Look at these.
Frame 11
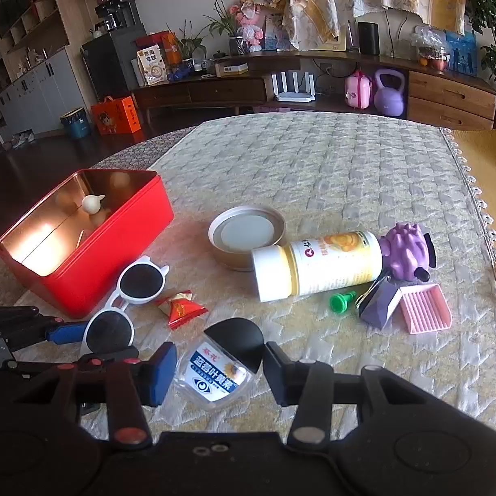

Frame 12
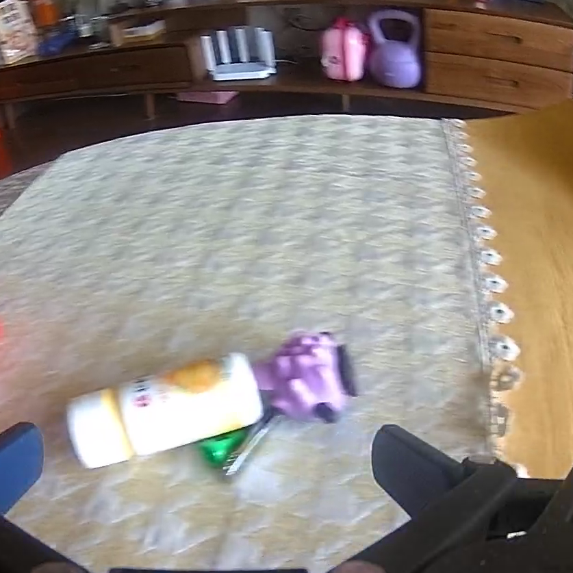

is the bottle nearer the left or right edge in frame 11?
right

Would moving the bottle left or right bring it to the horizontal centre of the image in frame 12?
right

